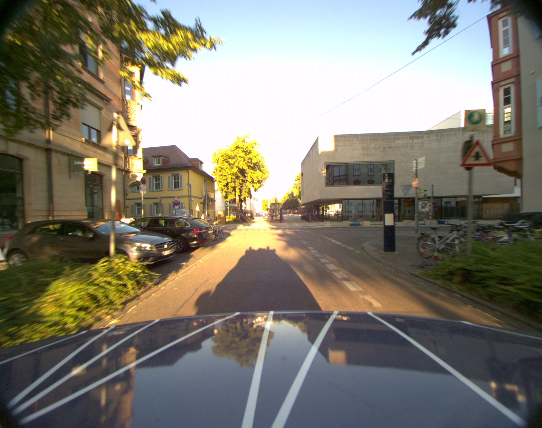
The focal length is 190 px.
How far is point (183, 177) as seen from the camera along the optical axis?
25.7 meters

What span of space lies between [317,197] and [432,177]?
507 inches

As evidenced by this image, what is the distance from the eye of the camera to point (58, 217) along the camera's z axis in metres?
8.52

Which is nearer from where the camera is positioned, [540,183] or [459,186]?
[540,183]

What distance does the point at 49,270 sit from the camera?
3503 mm

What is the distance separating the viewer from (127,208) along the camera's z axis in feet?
41.4

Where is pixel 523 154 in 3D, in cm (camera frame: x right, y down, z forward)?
(1036, -251, 783)

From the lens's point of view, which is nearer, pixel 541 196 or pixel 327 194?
pixel 541 196

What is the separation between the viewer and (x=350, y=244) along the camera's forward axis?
9.65 meters

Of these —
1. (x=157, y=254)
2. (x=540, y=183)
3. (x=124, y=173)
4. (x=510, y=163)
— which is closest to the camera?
(x=157, y=254)

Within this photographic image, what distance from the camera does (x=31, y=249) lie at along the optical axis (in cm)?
493

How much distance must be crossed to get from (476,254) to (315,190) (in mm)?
21559

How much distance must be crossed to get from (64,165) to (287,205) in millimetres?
63206

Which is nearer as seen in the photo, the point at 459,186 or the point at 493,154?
the point at 493,154

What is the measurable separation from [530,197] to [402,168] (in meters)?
15.7

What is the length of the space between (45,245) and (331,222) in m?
24.5

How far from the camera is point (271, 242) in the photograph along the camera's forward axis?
10621 millimetres

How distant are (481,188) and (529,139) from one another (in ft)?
59.8

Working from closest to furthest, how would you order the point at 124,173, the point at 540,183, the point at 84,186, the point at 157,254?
the point at 157,254 < the point at 540,183 < the point at 84,186 < the point at 124,173

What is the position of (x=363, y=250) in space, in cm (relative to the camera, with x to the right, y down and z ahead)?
(373, 141, 772)

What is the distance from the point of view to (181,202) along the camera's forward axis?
25877 millimetres

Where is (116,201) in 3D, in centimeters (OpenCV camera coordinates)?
(-952, -87, 1168)

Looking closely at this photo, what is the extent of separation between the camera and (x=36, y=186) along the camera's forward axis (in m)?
7.87
